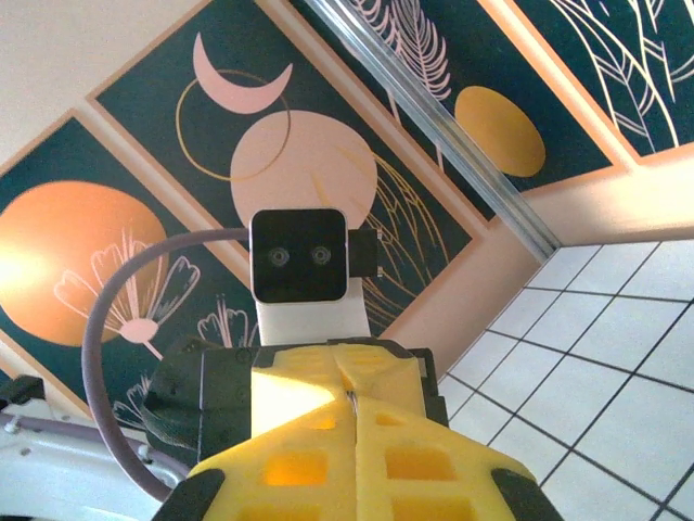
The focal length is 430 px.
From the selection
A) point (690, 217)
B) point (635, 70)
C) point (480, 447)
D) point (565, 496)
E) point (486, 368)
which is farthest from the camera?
point (486, 368)

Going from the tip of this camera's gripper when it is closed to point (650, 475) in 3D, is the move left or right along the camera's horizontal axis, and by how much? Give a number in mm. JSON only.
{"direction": "right", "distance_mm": 243}

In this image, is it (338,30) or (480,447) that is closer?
(480,447)

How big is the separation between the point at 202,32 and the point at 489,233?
611mm

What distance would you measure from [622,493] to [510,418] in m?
0.170

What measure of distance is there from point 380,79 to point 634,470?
0.667 m

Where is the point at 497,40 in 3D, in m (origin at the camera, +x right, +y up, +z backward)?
(0.194, 0.289, -0.549)

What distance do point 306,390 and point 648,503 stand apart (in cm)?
36.7

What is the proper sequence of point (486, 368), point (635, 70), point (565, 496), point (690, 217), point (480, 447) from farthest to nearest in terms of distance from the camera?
point (486, 368)
point (690, 217)
point (635, 70)
point (565, 496)
point (480, 447)

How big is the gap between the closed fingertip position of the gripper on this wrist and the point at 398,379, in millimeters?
23

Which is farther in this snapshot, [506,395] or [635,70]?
[506,395]

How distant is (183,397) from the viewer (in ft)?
0.761

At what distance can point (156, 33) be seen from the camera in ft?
2.284

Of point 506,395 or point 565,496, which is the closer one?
point 565,496

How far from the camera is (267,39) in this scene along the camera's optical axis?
72.9cm

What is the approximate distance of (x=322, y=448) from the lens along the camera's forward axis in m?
0.070

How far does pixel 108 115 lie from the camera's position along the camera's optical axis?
0.683 meters

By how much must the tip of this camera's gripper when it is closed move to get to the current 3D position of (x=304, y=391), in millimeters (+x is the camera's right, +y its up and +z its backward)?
(-12, 5, -8)

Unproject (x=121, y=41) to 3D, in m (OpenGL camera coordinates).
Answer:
(-0.364, 0.361, -0.686)

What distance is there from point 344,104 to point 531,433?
58.5cm

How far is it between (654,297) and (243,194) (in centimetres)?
59.9

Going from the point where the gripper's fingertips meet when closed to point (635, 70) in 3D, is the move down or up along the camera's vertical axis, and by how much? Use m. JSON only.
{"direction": "up", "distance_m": 0.237}

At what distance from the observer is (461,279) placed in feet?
2.570

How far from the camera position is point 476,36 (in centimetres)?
57.1

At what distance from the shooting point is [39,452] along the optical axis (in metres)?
0.273

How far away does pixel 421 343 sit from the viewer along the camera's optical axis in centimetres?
76.7

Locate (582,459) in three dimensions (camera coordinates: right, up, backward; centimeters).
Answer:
(22.2, -18.3, -40.0)
